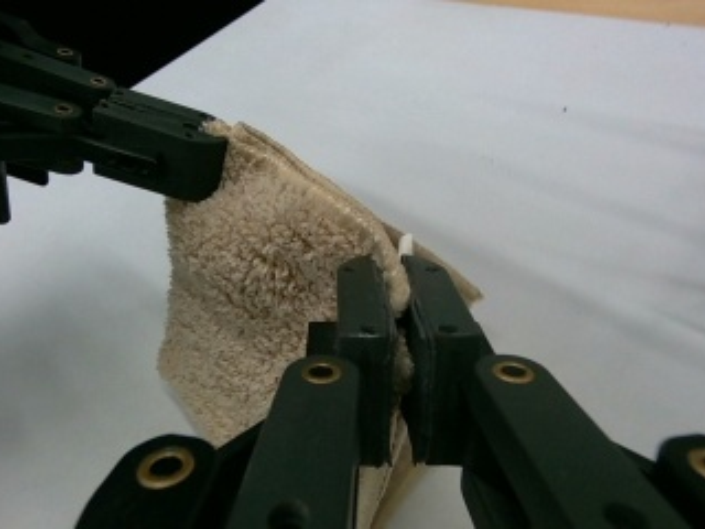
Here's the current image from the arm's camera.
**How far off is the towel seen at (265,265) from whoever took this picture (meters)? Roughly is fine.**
0.14

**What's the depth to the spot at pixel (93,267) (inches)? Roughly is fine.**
12

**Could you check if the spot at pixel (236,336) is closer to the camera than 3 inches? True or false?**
false

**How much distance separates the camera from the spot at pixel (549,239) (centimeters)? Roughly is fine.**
24

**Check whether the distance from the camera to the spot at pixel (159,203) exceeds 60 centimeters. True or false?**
false

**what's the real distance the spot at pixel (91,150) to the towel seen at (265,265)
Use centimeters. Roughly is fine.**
6

